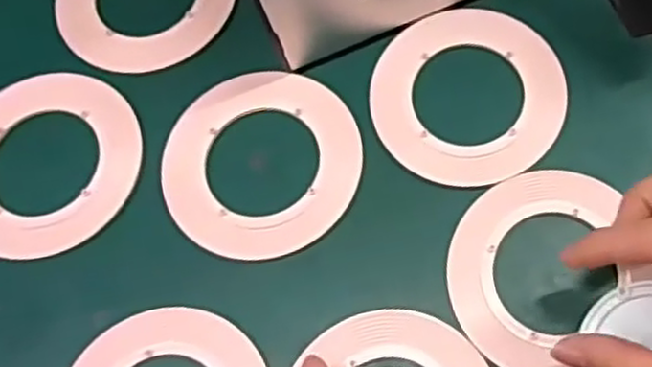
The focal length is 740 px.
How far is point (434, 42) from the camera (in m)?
0.391
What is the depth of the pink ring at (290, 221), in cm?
38.6
